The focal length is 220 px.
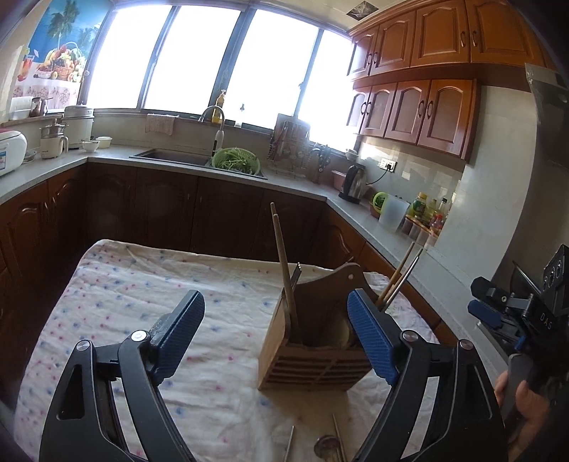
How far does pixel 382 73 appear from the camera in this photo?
971mm

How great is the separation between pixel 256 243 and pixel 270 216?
0.18 metres

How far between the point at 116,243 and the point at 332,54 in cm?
210.8

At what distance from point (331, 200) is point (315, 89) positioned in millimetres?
1137

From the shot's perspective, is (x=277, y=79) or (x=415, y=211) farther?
(x=277, y=79)

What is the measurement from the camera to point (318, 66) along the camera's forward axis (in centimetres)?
147.5

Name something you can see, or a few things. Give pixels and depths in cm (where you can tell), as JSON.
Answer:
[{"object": "grey counter", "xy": [302, 185]}, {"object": "flowered cloth", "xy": [142, 305], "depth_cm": 30.2}, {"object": "fork", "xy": [296, 275], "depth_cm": 22.1}, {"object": "wooden utensil holder", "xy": [313, 341], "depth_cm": 25.5}, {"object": "green colander", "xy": [234, 161], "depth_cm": 129.0}, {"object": "kettle", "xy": [354, 183], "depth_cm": 126.2}]

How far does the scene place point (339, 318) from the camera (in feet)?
0.75

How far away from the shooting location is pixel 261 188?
3.706 ft

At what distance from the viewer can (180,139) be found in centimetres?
138.8

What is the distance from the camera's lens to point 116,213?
1019 mm

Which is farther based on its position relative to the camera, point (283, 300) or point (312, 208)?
point (312, 208)

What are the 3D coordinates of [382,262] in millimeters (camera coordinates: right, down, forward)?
(392, 104, 722)

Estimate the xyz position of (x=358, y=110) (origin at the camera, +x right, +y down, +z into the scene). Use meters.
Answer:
(0.649, -0.944, 1.406)

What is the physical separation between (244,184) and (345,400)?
102.7cm

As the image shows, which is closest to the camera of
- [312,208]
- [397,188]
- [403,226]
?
[403,226]

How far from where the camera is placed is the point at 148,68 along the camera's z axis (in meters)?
1.20

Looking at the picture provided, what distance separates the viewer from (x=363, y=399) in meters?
0.24
